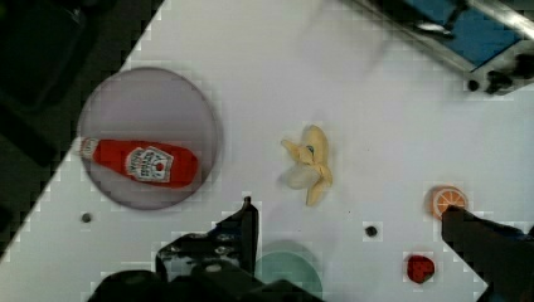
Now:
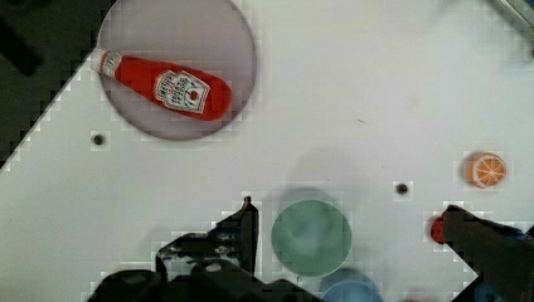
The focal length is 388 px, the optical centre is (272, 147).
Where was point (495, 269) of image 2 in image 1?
on the gripper
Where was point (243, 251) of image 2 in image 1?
on the gripper
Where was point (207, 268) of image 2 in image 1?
on the gripper
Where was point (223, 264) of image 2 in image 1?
on the gripper
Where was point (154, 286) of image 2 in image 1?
on the gripper
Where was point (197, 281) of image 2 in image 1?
on the gripper
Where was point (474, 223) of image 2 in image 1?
on the gripper
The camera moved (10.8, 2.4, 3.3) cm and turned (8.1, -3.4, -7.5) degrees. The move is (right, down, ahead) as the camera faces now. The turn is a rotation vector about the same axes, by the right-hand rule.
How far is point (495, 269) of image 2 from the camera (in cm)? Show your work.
Match in image 1: it moves with the camera, so can't triangulate
Depth: about 13.1 cm
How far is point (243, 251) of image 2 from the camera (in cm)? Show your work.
Match in image 1: it moves with the camera, so can't triangulate
Depth: about 11.6 cm
